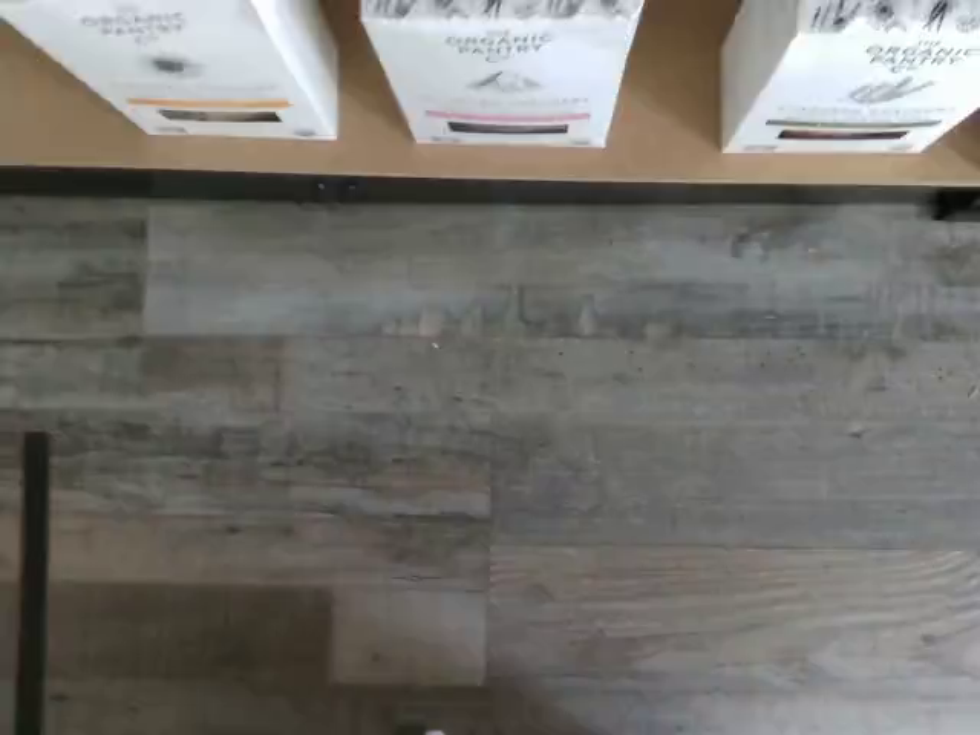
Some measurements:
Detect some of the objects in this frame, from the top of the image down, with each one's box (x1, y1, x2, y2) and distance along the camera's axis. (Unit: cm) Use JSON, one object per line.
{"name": "white cardboard box", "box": [723, 0, 980, 153], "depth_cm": 44.4}
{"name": "white cardboard box", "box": [0, 0, 338, 139], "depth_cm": 47.8}
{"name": "white cardboard box", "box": [361, 0, 643, 147], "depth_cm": 45.5}
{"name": "wooden shelf", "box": [0, 0, 980, 187], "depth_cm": 58.0}
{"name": "black metal bar", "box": [14, 432, 51, 735], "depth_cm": 64.5}

